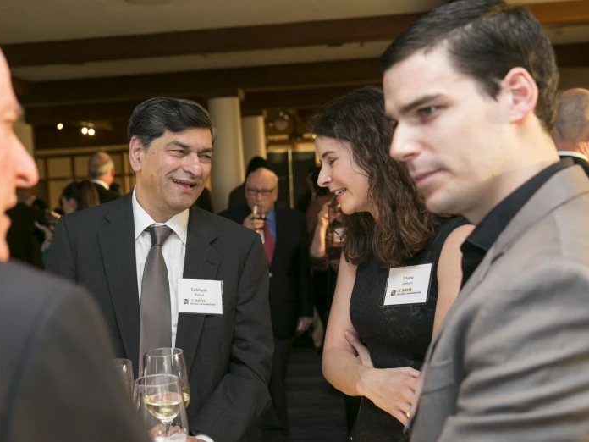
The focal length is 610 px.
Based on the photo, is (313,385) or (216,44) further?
(216,44)

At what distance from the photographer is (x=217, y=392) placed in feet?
6.07

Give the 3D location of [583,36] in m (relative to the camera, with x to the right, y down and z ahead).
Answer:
(4.20, -2.68, 8.95)

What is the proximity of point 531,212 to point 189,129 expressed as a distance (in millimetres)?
1387

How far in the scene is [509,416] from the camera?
0.77 meters

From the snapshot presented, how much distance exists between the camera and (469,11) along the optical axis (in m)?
1.01

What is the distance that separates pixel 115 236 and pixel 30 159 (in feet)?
4.41

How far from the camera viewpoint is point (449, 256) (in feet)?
5.53

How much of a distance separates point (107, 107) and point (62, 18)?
641 cm

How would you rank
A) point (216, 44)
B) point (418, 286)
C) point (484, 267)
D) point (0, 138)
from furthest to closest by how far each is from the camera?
point (216, 44), point (418, 286), point (484, 267), point (0, 138)

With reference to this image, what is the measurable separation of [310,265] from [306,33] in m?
3.63

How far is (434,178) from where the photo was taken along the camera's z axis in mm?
1001

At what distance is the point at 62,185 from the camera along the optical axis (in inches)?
654

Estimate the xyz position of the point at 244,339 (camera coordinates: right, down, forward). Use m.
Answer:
(-0.16, 0.39, 1.98)

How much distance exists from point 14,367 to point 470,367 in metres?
0.59

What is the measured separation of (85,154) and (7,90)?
55.3 feet

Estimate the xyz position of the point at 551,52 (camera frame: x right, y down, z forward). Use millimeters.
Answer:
(437, -287, 1046)

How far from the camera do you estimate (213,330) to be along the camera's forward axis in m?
1.92

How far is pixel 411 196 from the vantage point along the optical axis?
1.82 m

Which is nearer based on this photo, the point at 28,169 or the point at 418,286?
the point at 28,169

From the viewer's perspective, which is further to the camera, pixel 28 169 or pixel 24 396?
pixel 28 169

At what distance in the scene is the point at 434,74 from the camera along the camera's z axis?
0.98 meters

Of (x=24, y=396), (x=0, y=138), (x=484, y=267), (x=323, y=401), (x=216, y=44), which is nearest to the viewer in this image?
(x=24, y=396)
